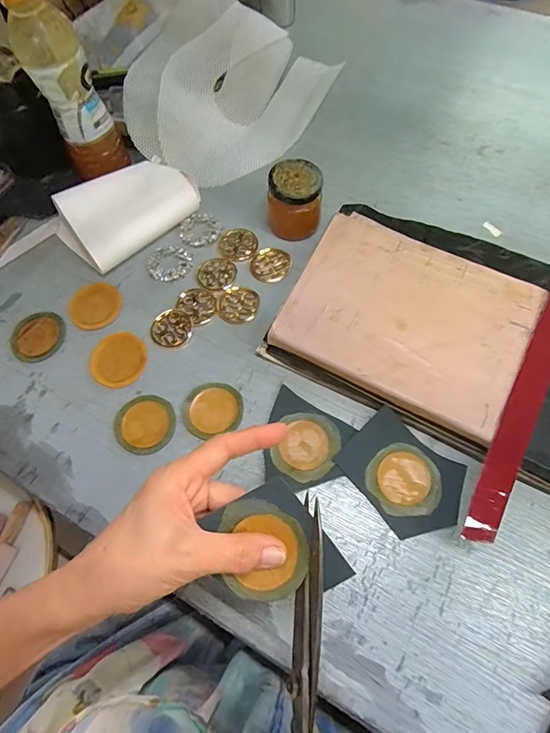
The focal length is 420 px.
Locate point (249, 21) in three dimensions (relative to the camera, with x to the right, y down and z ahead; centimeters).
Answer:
(-3.7, -49.5, 60.1)

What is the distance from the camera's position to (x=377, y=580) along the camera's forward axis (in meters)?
0.34

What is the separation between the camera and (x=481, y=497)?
0.33 meters

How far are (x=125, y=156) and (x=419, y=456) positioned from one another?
50.5 centimetres

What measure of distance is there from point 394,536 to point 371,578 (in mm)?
39

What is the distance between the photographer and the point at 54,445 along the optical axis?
40.3 cm

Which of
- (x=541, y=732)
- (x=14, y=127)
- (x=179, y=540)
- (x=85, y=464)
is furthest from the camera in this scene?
(x=14, y=127)

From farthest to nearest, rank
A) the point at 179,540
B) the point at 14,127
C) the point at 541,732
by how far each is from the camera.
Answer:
the point at 14,127 > the point at 541,732 > the point at 179,540

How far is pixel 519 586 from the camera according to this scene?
33.6 centimetres

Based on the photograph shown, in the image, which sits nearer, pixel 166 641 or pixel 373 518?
pixel 373 518

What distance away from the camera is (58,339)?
0.45 m

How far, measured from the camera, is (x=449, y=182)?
522 millimetres

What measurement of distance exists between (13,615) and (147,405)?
205 mm

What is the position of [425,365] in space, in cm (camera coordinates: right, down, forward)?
(13.4, -0.1, 37.3)

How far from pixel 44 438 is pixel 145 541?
220mm

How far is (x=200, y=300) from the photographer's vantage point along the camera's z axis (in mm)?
466

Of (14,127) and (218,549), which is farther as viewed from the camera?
(14,127)

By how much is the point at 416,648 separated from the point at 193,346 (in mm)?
331

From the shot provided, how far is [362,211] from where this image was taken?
455 mm

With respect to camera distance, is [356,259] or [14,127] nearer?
[356,259]

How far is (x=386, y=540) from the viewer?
14.02 inches

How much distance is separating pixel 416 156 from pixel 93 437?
1.690 feet

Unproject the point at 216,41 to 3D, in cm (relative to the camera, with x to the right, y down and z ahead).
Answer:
(-8.0, -44.6, 57.4)
